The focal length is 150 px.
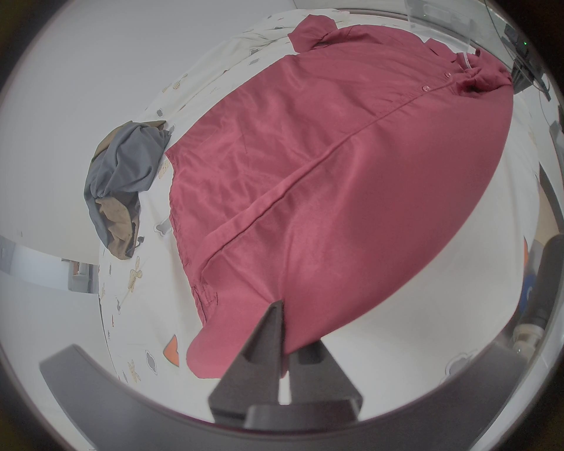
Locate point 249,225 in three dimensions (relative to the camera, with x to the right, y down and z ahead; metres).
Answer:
(-0.028, -0.001, 0.135)

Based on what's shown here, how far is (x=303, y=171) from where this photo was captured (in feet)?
0.424

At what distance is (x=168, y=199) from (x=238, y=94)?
21.3 cm

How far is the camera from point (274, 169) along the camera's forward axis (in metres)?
0.142

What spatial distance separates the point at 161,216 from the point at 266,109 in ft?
0.775

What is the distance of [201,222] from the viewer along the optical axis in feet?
0.526

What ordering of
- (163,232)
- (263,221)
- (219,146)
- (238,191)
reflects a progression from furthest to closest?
1. (163,232)
2. (219,146)
3. (238,191)
4. (263,221)

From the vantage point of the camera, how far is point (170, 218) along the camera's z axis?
0.202 meters

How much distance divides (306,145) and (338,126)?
0.041 meters

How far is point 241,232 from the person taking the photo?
0.444 ft

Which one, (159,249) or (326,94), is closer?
(326,94)

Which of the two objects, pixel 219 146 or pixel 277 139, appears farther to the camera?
pixel 219 146

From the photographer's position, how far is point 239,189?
0.497ft

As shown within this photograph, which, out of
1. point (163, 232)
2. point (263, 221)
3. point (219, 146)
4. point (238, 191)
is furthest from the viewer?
point (163, 232)

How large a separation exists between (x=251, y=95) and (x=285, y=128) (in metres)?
0.107

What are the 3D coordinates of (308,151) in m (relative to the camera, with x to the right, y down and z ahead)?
(0.025, -0.071, 0.133)

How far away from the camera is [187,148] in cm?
21.1

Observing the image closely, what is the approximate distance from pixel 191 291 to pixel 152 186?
292 mm

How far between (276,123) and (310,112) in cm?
4.1

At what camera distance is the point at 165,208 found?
225 millimetres

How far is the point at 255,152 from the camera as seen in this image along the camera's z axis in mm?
155

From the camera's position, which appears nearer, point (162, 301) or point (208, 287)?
point (208, 287)

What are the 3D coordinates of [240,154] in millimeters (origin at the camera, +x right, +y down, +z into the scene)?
(-47, -83, 163)
